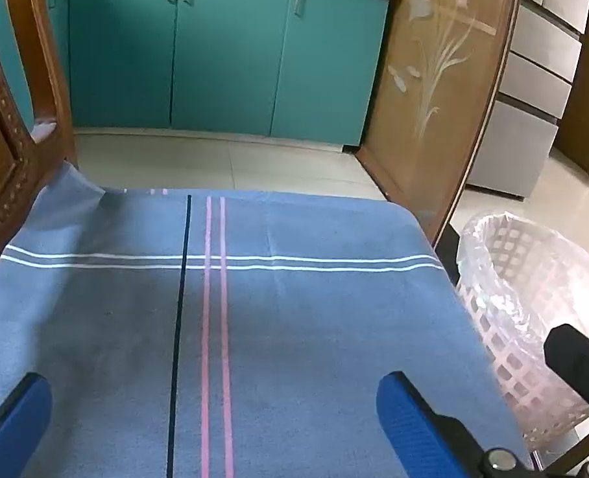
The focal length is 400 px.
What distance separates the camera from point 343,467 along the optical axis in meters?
0.213

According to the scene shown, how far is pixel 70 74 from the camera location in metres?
1.292

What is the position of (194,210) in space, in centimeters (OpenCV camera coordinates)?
(-10.2, -3.0, 40.1)

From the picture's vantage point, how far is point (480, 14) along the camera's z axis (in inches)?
37.22

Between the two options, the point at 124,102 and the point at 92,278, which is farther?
the point at 124,102

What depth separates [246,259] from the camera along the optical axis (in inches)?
14.14

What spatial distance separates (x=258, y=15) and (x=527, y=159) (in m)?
1.467

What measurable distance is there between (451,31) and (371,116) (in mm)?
654

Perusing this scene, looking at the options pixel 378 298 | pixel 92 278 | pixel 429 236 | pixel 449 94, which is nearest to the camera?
pixel 92 278

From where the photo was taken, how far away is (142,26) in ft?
4.173

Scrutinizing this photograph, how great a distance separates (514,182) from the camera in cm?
186.9

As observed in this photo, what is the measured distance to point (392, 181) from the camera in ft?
5.017

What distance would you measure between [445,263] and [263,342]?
1.090 metres

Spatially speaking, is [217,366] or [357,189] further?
[357,189]

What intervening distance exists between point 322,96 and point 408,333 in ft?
4.797

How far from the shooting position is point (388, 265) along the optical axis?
15.35 inches

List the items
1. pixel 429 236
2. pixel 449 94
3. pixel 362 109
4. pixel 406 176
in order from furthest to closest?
pixel 362 109, pixel 406 176, pixel 429 236, pixel 449 94

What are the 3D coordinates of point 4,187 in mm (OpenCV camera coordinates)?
(-206, -42, 231)

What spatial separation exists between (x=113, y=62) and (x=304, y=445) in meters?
1.529

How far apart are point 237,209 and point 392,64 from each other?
53.97 inches

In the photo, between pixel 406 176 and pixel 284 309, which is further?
pixel 406 176

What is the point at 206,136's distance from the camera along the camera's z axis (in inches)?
63.60

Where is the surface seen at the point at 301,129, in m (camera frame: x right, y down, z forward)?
(0.043, -0.471, 1.688)
